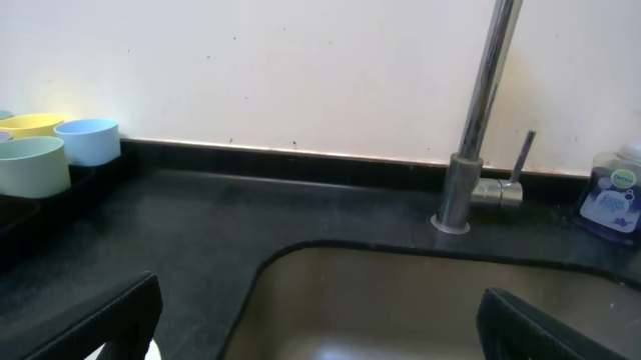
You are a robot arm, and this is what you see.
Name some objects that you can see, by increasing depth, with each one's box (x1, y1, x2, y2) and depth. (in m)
black tray: [0, 143, 137, 271]; 0.328 m
green cup: [0, 136, 70, 198]; 0.369 m
metal sink: [222, 248, 641, 360]; 0.373 m
chrome faucet: [431, 0, 536, 234]; 0.382 m
purple soap bottle: [574, 140, 641, 246]; 0.406 m
blue cup: [54, 119, 120, 166]; 0.440 m
yellow cup: [0, 114, 65, 139]; 0.479 m

